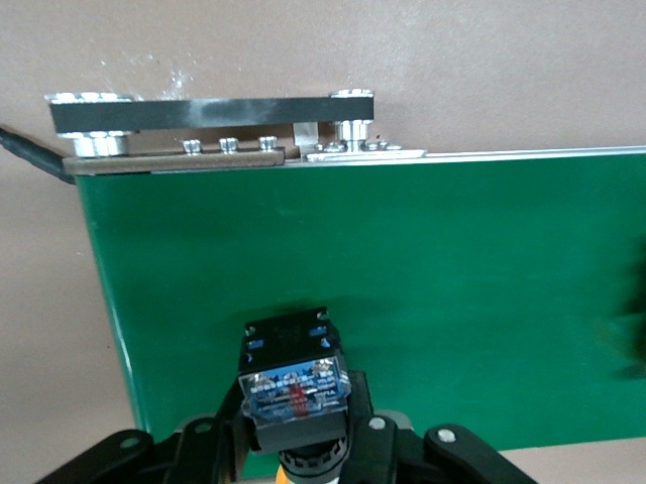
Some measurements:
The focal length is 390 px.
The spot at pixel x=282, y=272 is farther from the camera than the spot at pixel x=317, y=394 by 0.033 meters.
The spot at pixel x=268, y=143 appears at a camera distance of 0.153 meters.
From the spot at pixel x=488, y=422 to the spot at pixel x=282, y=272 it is 0.129 meters.
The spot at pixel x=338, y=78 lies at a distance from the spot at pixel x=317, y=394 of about 0.155 meters.
